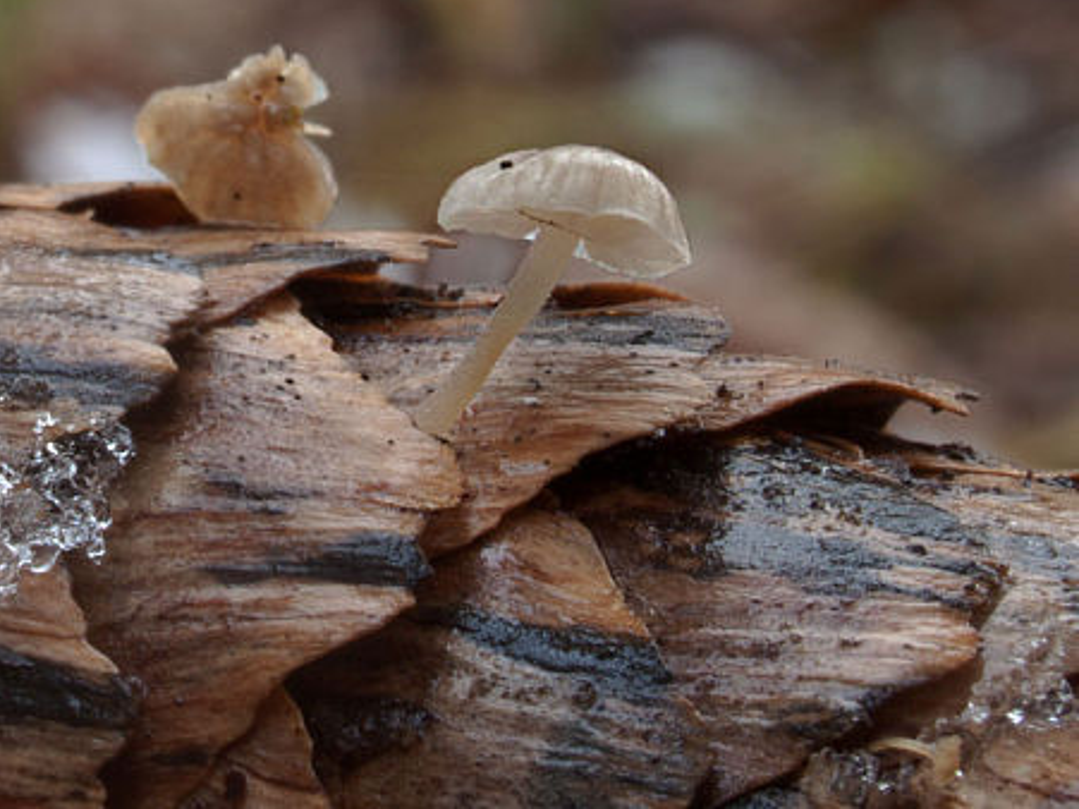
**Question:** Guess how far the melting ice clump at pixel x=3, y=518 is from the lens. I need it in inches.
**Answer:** about 2.4 inches

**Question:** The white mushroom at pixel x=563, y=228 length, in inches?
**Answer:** about 0.4 inches

